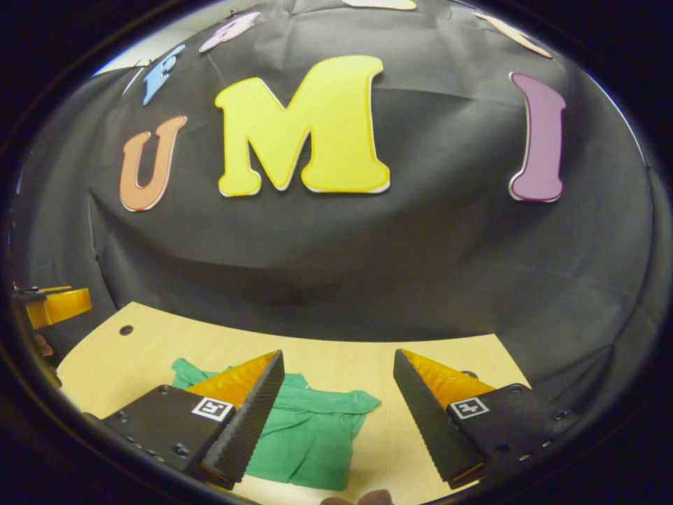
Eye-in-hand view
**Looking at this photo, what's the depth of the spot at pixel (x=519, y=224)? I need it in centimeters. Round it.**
34 centimeters

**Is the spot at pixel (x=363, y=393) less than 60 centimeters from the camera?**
Yes

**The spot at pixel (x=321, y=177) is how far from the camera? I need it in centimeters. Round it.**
37 centimeters

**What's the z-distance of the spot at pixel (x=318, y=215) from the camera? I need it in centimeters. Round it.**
39 centimeters

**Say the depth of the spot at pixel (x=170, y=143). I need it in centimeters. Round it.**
37 centimeters

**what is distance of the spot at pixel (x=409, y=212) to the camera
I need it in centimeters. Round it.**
37 centimeters

